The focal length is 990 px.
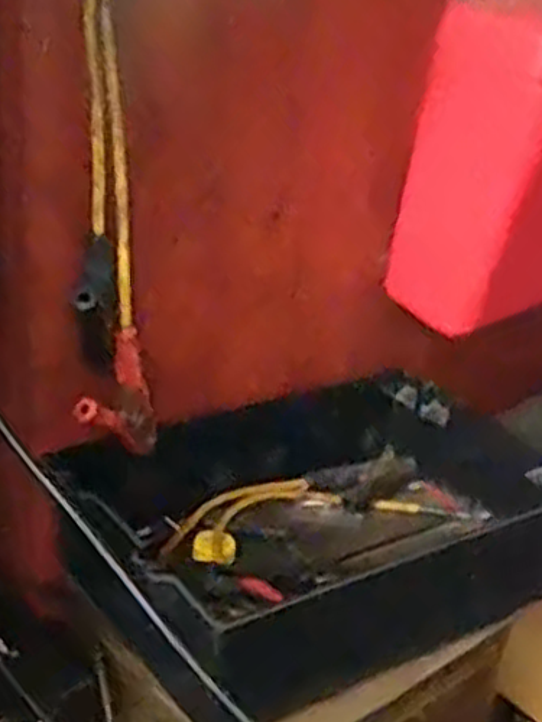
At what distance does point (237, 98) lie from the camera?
0.64 meters

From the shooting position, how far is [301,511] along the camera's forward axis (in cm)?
74.2

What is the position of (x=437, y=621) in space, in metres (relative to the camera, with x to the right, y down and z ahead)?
(0.121, 0.191, 0.716)

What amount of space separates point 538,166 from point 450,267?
0.343ft

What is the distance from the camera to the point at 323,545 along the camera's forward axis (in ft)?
2.39

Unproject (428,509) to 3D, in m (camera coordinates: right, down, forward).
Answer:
(0.125, 0.118, 0.783)

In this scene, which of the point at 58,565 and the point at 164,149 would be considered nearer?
the point at 164,149

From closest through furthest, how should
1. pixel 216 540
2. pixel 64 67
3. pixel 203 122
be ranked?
pixel 64 67 → pixel 203 122 → pixel 216 540

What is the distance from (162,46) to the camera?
58.0 centimetres

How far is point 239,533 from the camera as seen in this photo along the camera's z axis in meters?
0.71

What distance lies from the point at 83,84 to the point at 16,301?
15.3cm

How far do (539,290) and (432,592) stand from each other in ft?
0.85

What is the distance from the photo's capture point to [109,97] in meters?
0.57

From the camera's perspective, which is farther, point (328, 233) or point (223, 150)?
point (328, 233)

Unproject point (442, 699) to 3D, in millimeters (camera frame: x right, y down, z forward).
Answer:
(113, 224, 643)

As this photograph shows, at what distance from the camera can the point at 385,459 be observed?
32.49 inches

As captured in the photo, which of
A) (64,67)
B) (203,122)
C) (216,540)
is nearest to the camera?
(64,67)

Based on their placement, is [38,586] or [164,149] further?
[38,586]

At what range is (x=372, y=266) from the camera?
0.80 metres

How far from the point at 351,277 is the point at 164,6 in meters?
0.29

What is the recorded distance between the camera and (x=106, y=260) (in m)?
0.61

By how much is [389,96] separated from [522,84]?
10.1cm

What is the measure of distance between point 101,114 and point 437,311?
327mm
